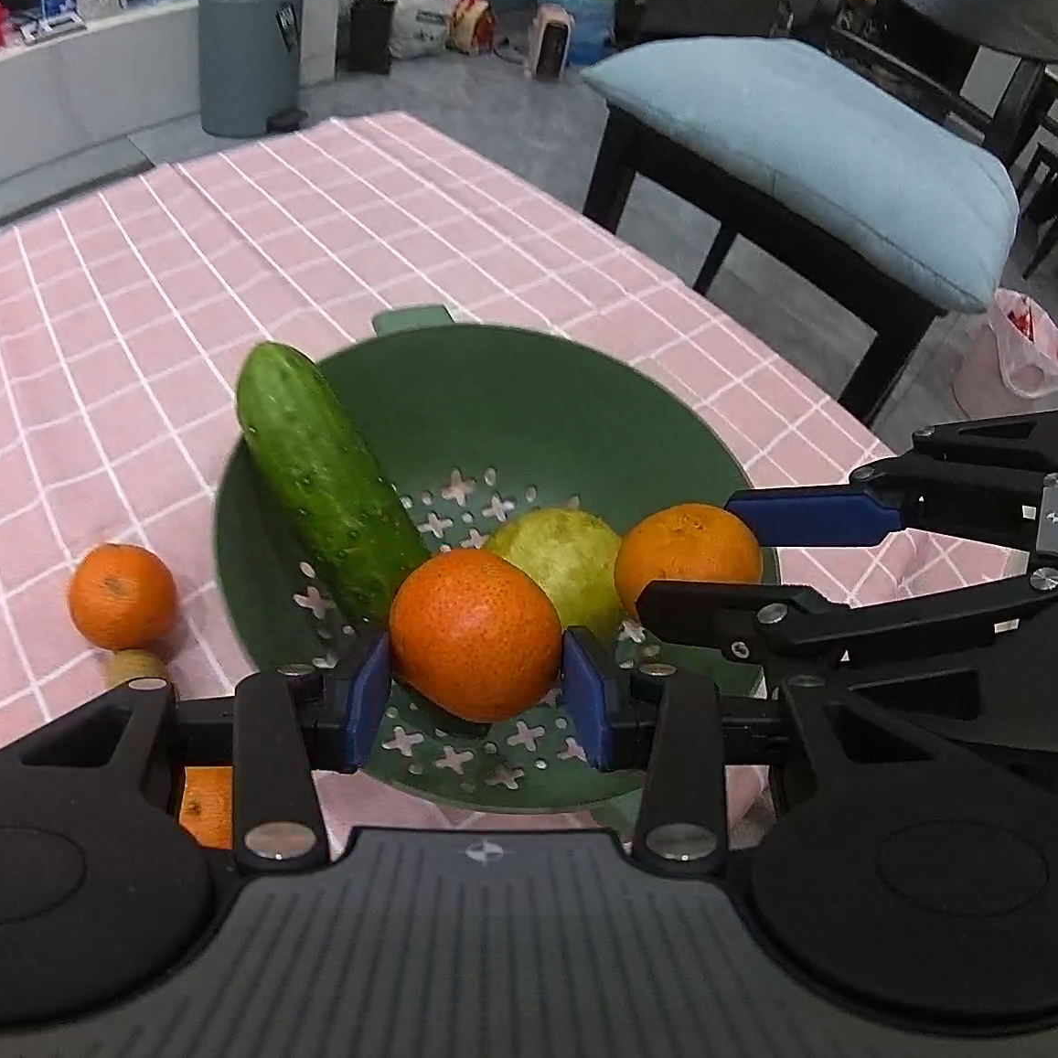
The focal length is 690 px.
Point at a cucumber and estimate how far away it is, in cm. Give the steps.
Location: (325, 474)
Edges: (279, 509), (372, 453)
Apparent size = √((372 - 279)² + (509 - 453)²) = 109 px
True size ≈ 3.5 cm
Distance from the camera = focal length · true size / apparent size = 690 · 3.5 / 109 = 22.2 cm
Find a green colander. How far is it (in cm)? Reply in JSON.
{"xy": [572, 419], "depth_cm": 29.8}
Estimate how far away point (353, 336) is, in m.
0.382
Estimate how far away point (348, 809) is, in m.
0.225
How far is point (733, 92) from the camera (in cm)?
54.0
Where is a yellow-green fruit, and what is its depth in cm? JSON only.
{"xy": [563, 547], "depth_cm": 24.0}
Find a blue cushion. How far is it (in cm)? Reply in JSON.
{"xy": [810, 144], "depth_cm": 49.3}
